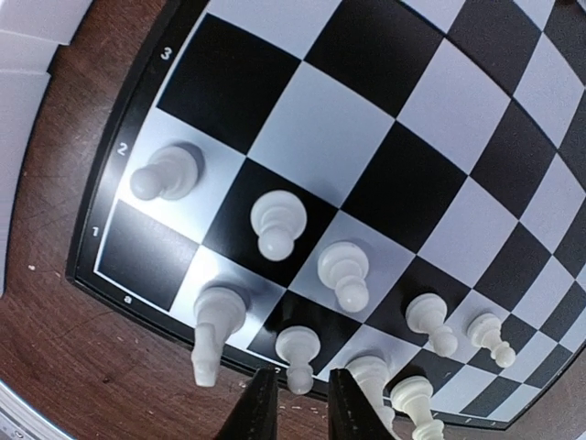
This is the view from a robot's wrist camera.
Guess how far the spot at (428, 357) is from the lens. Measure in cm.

The camera is 11.5 centimetres from the spot at (428, 357).

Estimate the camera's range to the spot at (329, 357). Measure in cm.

I'd estimate 11.1 centimetres.

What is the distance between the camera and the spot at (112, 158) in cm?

Somewhere near 8.5 centimetres.

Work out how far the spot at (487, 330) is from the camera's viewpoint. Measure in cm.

About 10.4 centimetres from the camera.

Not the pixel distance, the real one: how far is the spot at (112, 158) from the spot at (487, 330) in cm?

About 15.1 centimetres.

